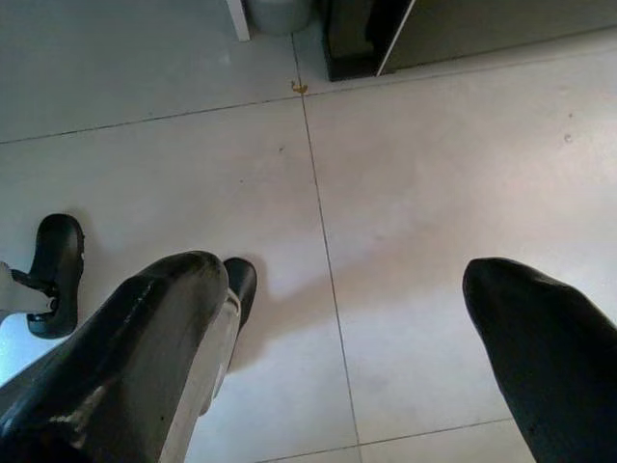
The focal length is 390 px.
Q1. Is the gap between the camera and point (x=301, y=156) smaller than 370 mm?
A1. No

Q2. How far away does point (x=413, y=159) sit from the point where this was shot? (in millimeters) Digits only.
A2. 674

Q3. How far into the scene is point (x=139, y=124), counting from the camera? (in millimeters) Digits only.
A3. 656

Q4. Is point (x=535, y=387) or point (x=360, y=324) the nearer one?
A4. point (x=535, y=387)

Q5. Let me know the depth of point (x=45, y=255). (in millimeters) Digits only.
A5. 603

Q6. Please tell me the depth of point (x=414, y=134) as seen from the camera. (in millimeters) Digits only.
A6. 675

